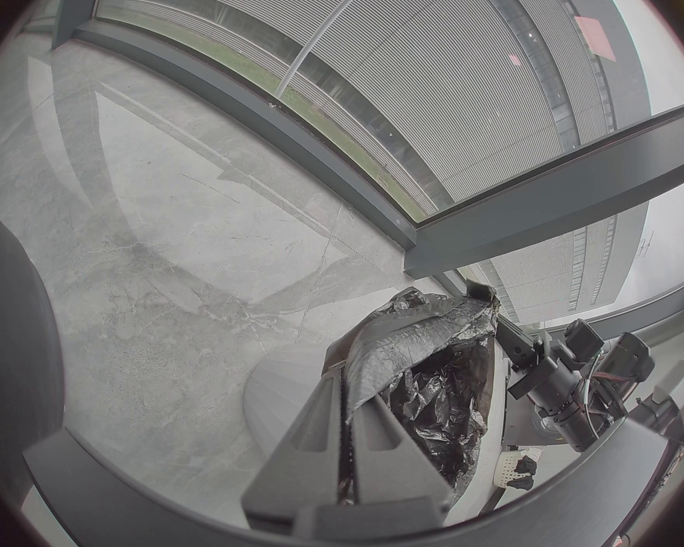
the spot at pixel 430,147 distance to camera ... 392 mm
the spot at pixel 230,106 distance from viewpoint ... 304 mm
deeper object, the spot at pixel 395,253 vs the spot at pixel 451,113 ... the spot at pixel 395,253
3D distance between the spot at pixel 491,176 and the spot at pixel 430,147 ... 177 mm
